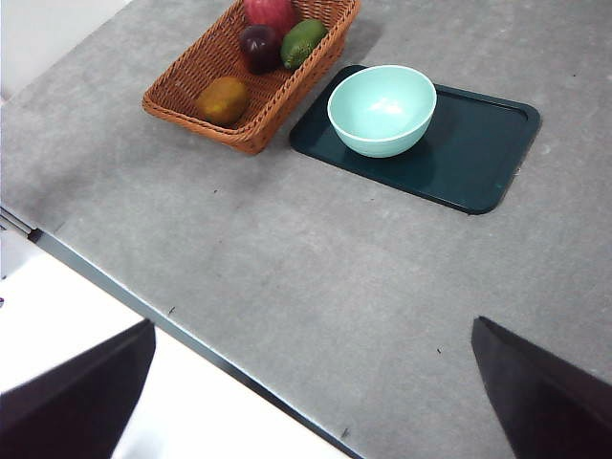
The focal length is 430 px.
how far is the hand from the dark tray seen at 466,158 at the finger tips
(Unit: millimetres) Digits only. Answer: 419
